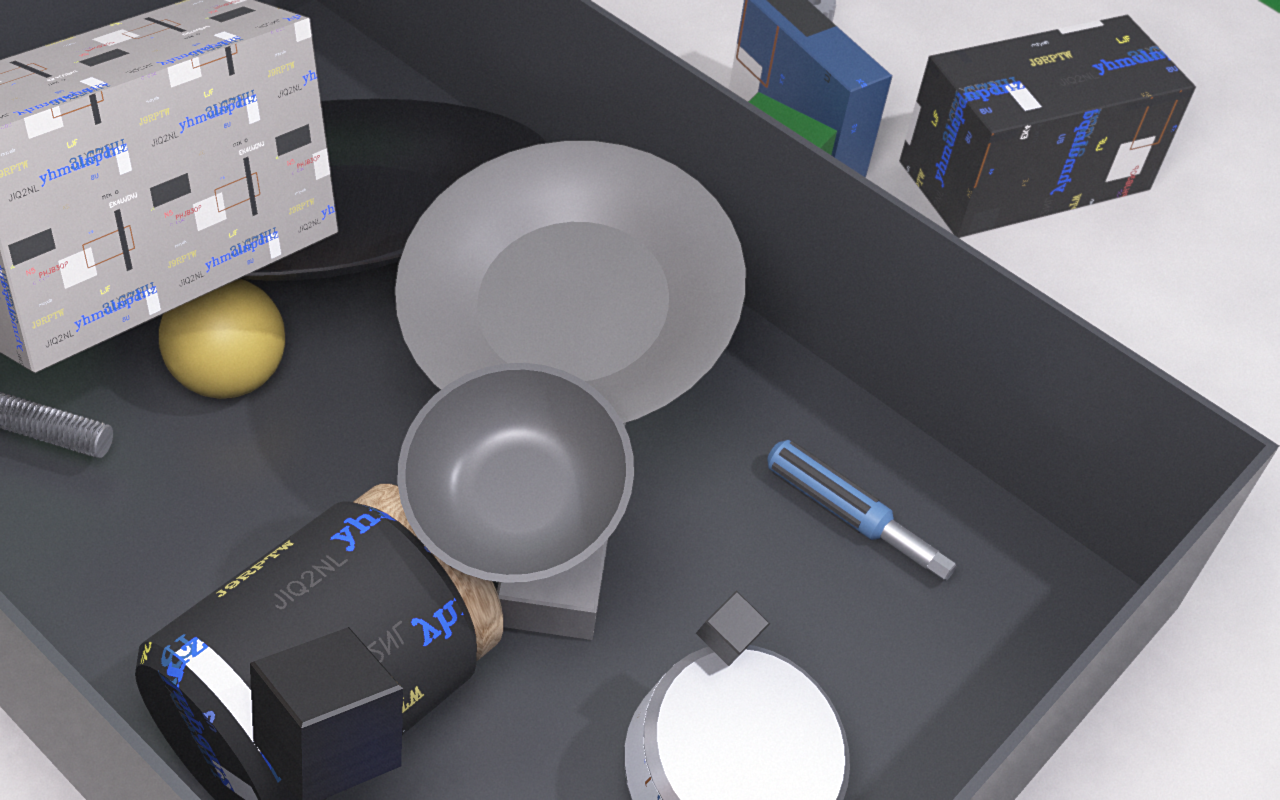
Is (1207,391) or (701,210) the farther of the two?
(1207,391)

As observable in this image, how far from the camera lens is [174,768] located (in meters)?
0.649

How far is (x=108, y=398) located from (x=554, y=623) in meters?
0.243

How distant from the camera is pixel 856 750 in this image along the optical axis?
0.682 m

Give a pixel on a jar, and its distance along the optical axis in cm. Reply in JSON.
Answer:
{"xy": [304, 603], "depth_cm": 60.0}

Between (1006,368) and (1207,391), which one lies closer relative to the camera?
(1006,368)

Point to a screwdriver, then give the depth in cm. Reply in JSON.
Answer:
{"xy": [851, 504], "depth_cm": 74.5}

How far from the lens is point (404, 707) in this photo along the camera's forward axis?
0.617m

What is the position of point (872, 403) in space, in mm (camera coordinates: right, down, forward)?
(115, 2, 807)

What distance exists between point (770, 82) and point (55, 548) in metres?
0.452

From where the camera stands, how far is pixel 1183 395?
26.44 inches

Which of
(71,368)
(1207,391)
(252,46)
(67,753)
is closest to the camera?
(67,753)

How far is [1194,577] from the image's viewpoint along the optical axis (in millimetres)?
716

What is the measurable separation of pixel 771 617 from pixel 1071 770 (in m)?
0.141

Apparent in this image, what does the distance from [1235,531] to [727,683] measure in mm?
290

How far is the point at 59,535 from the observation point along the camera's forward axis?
2.343 feet

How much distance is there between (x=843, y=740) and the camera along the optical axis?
0.644 meters

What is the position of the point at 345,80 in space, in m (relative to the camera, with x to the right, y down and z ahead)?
(-0.167, -0.181, 0.928)

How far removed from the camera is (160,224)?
65.4 cm
